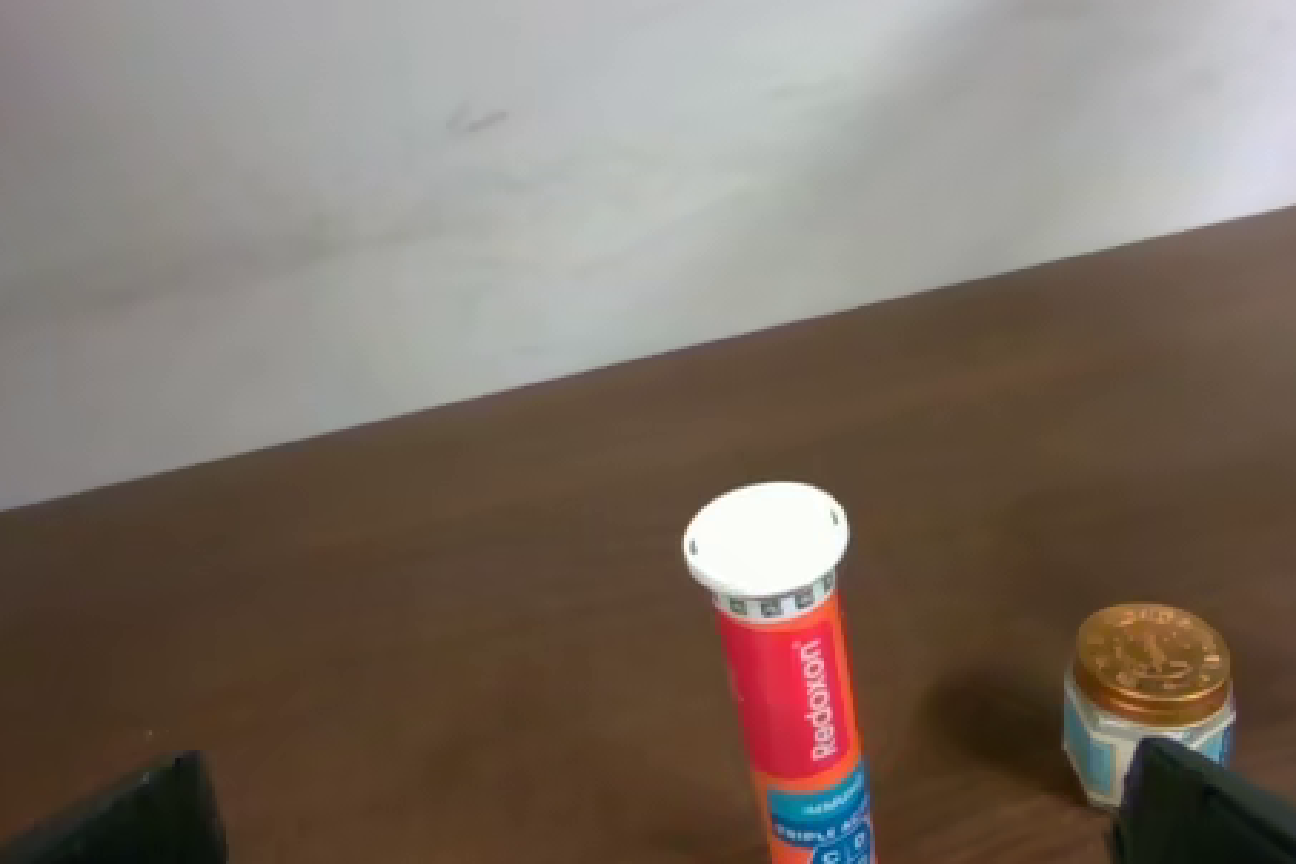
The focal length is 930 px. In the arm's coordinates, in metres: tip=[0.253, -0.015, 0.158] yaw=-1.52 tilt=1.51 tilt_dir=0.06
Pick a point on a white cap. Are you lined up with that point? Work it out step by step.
White cap: at (765, 542)
Where the gripper would land if lowered straight down: below the picture
Offset right in the picture ≈ 0.011 m
Offset up in the picture ≈ 0.083 m
Picture right, in the arm's axes = (cos(yaw), sin(yaw)) = (cos(-1.52), sin(-1.52)) = (0.051, -0.999)
Picture up, in the arm's axes = (-sin(yaw), cos(yaw)) = (0.999, 0.051)
Move = offset right * picture right + offset up * picture up = 0.011 * (0.051, -0.999) + 0.083 * (0.999, 0.051) = (0.083, -0.007) m
Target = tip + move = (0.253, -0.015) + (0.083, -0.007) = (0.336, -0.022) m
Distance to move = sqrt(0.083^2 + (-0.007)^2) = 0.083 m
Lined up (within 0.02 m)? 0.083 >= 0.02, so no
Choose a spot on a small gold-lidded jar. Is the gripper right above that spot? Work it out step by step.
Small gold-lidded jar: at (1145, 699)
Where the gripper would land if lowered straight down: below the picture
Offset right in the picture ≈ 0.099 m
Offset up in the picture ≈ 0.111 m
Picture right, in the arm's axes = (cos(yaw), sin(yaw)) = (cos(-1.52), sin(-1.52)) = (0.051, -0.999)
Picture up, in the arm's axes = (-sin(yaw), cos(yaw)) = (0.999, 0.051)
Move = offset right * picture right + offset up * picture up = 0.099 * (0.051, -0.999) + 0.111 * (0.999, 0.051) = (0.116, -0.093) m
Target = tip + move = (0.253, -0.015) + (0.116, -0.093) = (0.369, -0.108) m
Distance to move = sqrt(0.116^2 + (-0.093)^2) = 0.149 m
Lined up (within 0.02 m)? 0.149 >= 0.02, so no
